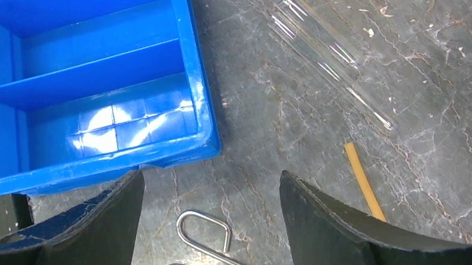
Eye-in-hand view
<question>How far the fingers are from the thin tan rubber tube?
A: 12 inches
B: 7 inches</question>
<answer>B</answer>
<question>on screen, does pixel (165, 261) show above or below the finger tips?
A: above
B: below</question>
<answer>B</answer>
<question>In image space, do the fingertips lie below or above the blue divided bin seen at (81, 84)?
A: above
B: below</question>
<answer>B</answer>
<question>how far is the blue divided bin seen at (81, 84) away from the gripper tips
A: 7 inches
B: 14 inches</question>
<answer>A</answer>
